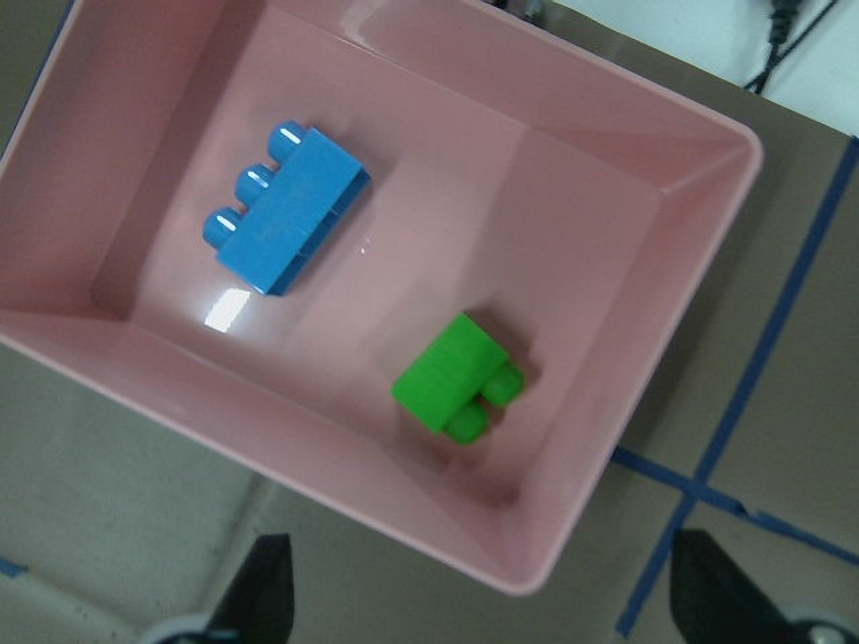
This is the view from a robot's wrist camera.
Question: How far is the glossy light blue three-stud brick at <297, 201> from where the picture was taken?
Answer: 35.6 cm from the camera.

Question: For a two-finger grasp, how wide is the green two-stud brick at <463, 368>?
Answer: Around 6.2 cm, I'd say.

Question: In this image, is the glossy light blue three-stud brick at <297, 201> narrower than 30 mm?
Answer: No.

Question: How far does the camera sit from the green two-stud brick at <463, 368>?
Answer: Looks like 35.9 cm.

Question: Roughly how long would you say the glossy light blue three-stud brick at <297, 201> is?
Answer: That's around 9.3 cm.

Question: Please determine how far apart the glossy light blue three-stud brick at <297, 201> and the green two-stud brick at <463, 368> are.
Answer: Looks like 13.5 cm.

